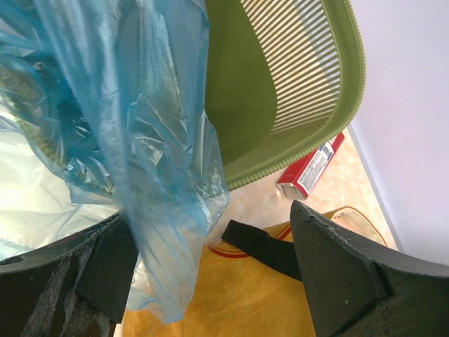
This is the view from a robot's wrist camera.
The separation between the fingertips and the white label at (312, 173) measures 16 inches.
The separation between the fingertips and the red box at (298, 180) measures 15 inches.
